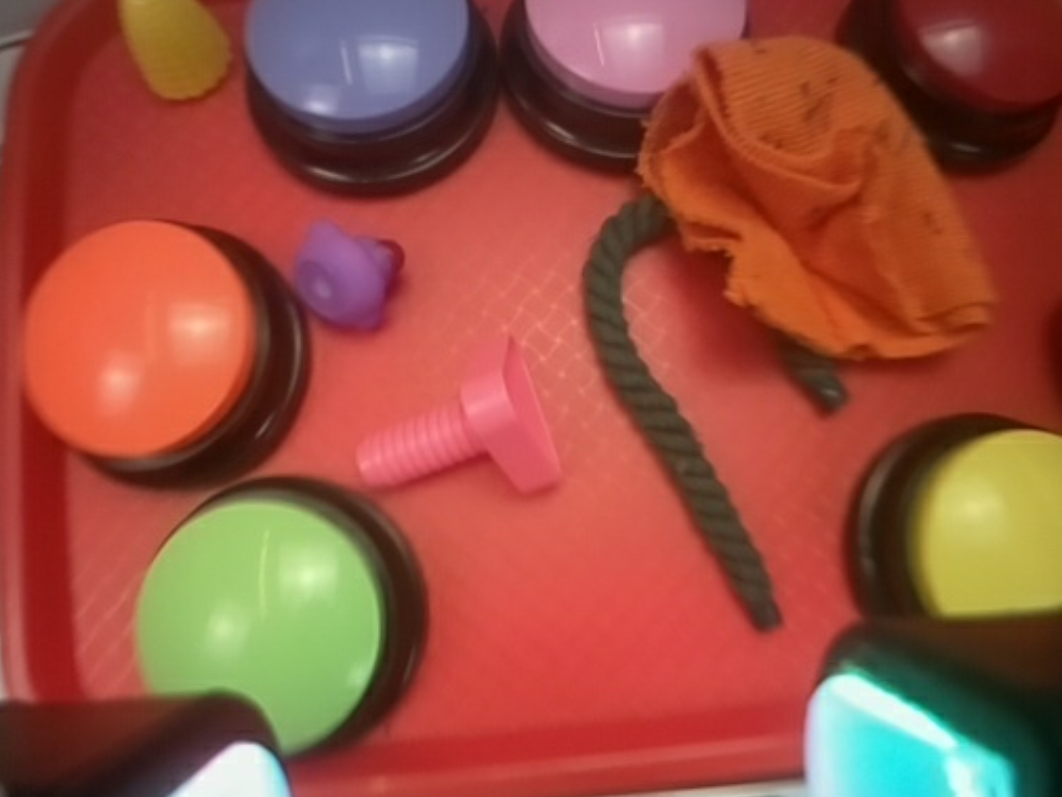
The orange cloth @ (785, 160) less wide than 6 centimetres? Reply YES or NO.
NO.

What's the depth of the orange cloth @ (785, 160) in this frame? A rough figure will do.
19 centimetres.

